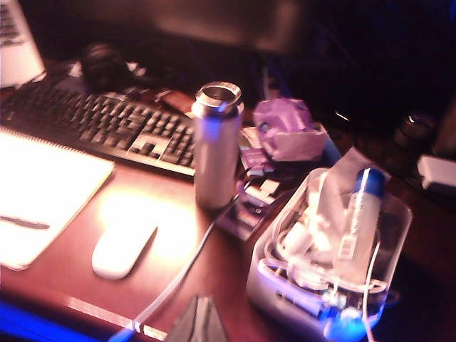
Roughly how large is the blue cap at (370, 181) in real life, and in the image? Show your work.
Physical span ≈ 3.5 cm
Edge pixels: (357, 178), (383, 184)
Span in pixels = sqrt((383 - 357)^2 + (184 - 178)^2) = 27 px
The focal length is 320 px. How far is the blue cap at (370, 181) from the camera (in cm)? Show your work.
Distance from the camera = focal length * physical span / span in pixels = 320 * 3.5 / 27 = 41.5 cm
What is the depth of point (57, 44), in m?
0.813
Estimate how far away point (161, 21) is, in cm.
71.1
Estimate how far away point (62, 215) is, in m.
0.487
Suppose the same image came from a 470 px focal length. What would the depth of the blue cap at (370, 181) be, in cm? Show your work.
Distance from the camera = focal length * physical span / span in pixels = 470 * 3.5 / 27 = 60.9 cm
